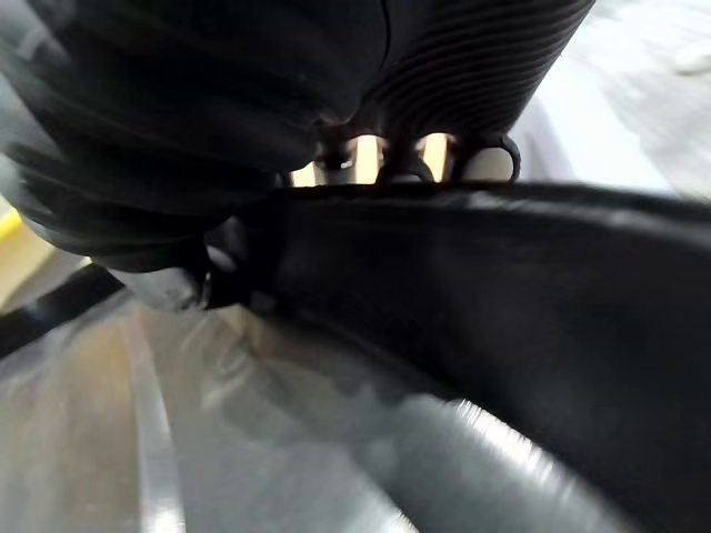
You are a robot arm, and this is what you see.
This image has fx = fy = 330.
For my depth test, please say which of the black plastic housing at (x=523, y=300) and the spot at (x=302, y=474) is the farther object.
The spot at (x=302, y=474).
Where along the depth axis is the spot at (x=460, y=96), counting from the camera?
0.076m.
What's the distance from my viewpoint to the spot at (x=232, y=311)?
0.151m.
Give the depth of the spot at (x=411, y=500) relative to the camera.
0.066m.
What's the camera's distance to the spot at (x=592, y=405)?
0.066m.
